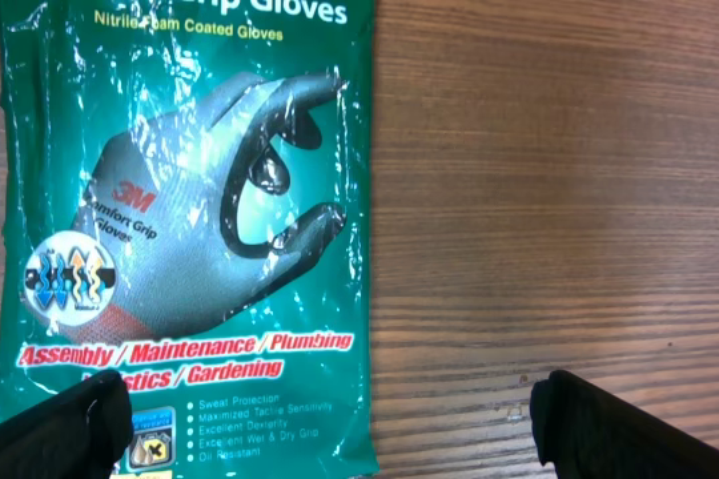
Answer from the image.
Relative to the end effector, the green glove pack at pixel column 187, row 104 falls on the left.
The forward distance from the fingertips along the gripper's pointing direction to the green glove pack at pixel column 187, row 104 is 9 centimetres.
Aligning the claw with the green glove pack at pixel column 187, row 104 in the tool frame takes 5 centimetres left and 5 centimetres up.
